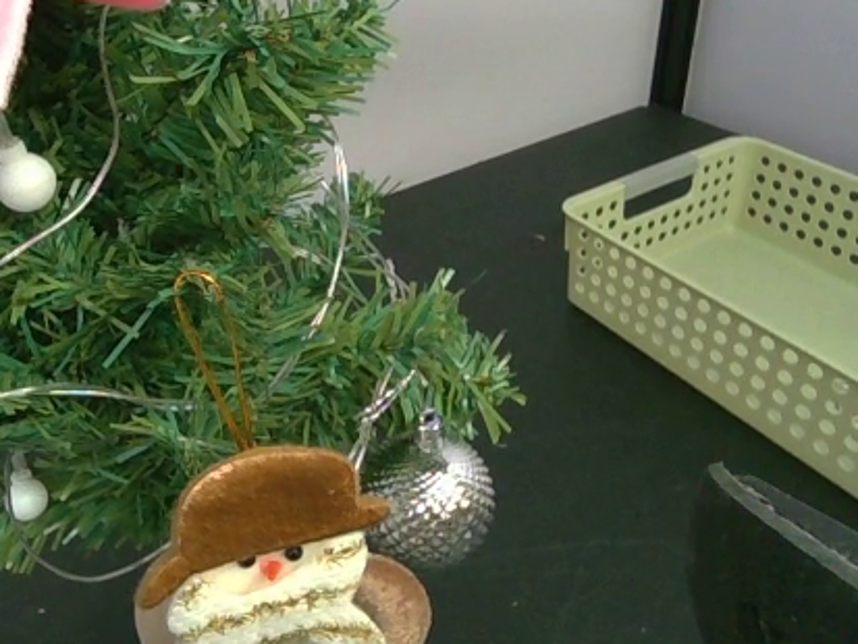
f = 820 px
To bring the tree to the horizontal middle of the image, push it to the right.
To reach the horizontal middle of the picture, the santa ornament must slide right.
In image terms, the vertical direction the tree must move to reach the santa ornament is down.
